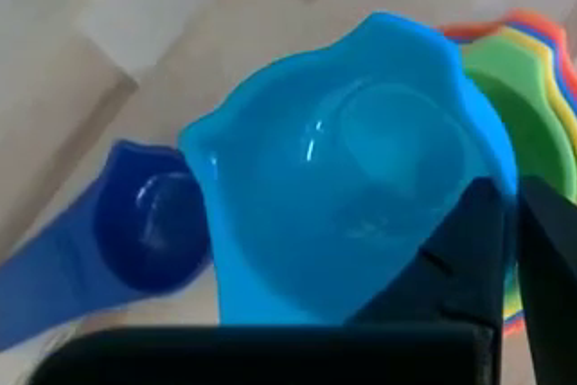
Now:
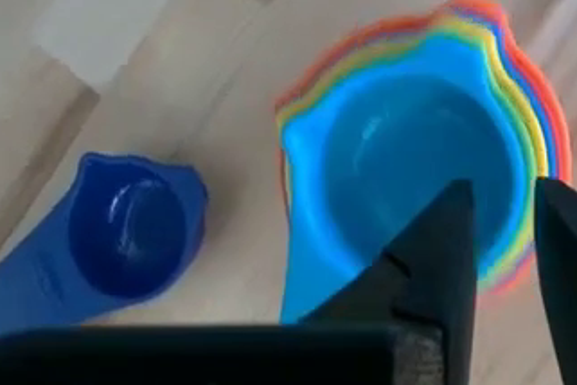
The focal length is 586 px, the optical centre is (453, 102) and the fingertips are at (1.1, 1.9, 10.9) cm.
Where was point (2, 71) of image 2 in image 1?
[43, 55]
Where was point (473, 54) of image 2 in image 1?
[529, 69]
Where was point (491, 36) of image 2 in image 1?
[548, 53]
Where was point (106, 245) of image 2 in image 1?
[131, 235]
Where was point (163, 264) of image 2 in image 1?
[186, 257]
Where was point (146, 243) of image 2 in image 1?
[170, 235]
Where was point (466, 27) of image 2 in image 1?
[523, 43]
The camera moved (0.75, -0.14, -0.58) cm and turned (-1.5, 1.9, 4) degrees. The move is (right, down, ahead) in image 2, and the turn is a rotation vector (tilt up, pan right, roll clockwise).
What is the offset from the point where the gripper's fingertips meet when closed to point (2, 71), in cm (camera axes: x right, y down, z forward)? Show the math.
Match in image 1: (43, 55)
Lens distortion: small
Without the rotation = (43, 55) rotated by (1.5, -1.9, -4) degrees = (10, 68)
Shift in x = 10 - 2 = 8 px, too small to triangulate
Estimated depth ≈ 24.5 cm
Right of the camera ≈ -19.1 cm
Down from the camera ≈ -1.3 cm
Offset = (right, down, depth) - fingertips = (-19.1, -1.3, 24.5) - (1.1, 1.9, 10.9) = (-20.2, -3.2, 13.6) cm
Would the fingertips close on that exact spot? no
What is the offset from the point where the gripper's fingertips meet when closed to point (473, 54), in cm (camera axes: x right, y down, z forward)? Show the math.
Match in image 1: (529, 69)
Lens distortion: small
Without the rotation = (529, 69) rotated by (1.5, -1.9, -4) degrees = (506, 49)
Shift in x = 506 - 473 = 33 px
Pixels from centre = 506 - 453 = 53 px
Depth = (focal length · move right - pixels from centre · move ahead) / shift = (586 · 0.75 - 53 · (-0.58)) / 33 = (439.5 - (-30.74)) / 33 = 470.24 / 33 = 14.2 cm
Right of the camera = (x - centre x) · depth / focal length = (473 - 453) · 14.2 / 586 = 0.5 cm
Down from the camera = (y - centre y) · depth / focal length = (54 - 102) · 14.2 / 586 = -1.2 cm
Offset = (right, down, depth) - fingertips = (0.5, -1.2, 14.2) - (1.1, 1.9, 10.9) = (-0.6, -3.1, 3.3) cm
Would the fingertips close on that exact spot? no
